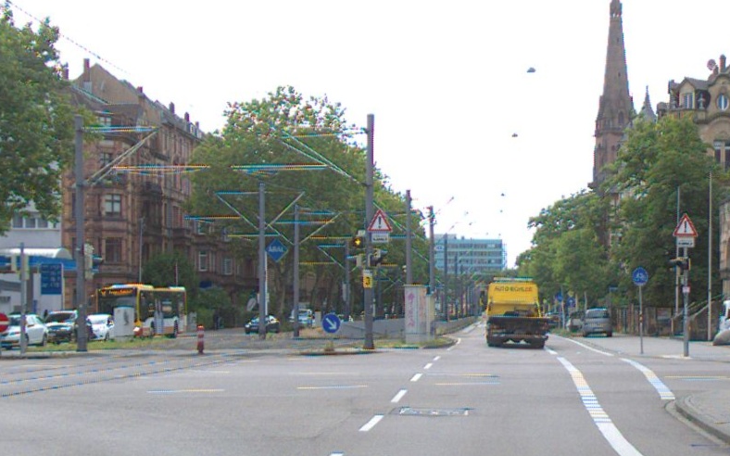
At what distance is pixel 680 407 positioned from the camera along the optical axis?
23408 mm

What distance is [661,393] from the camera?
26791 mm

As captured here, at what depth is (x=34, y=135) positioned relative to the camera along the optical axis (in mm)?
78837

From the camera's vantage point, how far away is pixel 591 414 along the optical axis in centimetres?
2217

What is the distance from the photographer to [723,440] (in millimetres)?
18340

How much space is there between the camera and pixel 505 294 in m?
66.1
